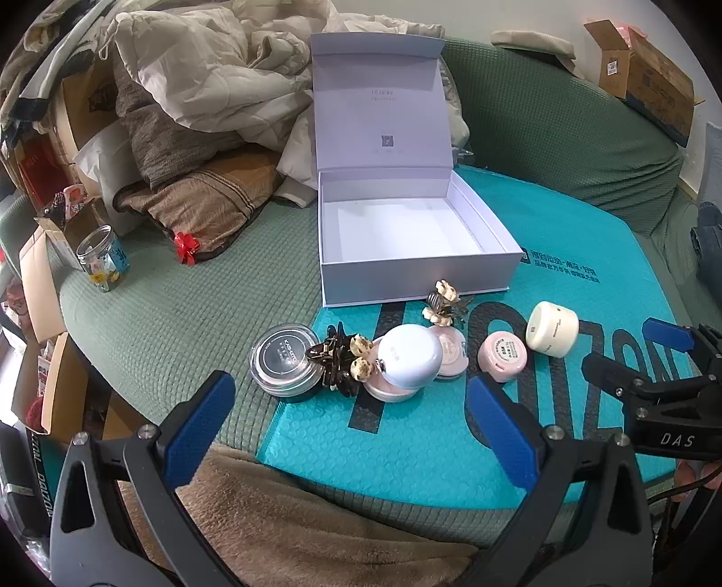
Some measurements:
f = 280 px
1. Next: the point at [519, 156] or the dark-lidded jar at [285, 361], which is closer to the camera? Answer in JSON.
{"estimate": "dark-lidded jar at [285, 361]"}
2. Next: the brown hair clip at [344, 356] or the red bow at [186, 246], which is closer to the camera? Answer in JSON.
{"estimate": "brown hair clip"}
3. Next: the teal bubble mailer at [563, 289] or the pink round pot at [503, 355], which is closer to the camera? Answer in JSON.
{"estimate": "pink round pot"}
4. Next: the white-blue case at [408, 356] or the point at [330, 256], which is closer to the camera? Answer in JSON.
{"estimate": "white-blue case at [408, 356]"}
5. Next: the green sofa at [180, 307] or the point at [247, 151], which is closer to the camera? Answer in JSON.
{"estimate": "green sofa at [180, 307]"}
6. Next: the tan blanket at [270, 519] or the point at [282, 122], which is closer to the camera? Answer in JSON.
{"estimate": "tan blanket at [270, 519]"}
